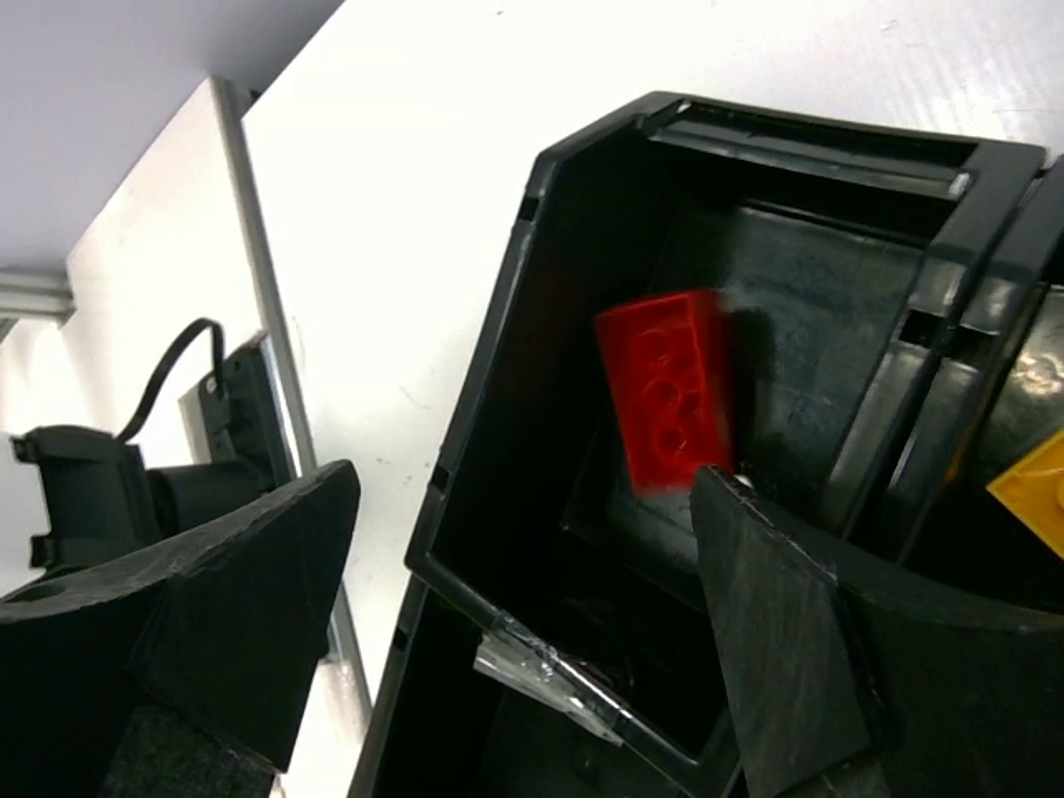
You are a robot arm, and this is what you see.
Question: What's the real length of the red lego, longest dimension, in centimetres? Reply in plain English.
Answer: The true length of the red lego, not its pixel size, is 6.4 centimeters.

Question: For my lab report, what is the width of the red lego, in centimetres? Reply in plain English.
Answer: Edge to edge, the red lego spans 3.9 centimeters.

Question: whats closer to the camera the corner container or the smooth matt white table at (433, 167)
Reply in plain English.
Answer: In the comparison between the corner container and the smooth matt white table, the closer to the camera is the corner container.

Question: What is the distance between the smooth matt white table and the black plastic tray at (541, 334), measured point to point, in centimetres? Reply in plain English.
Answer: Going straight from the smooth matt white table to the black plastic tray covers 16.4 centimeters.

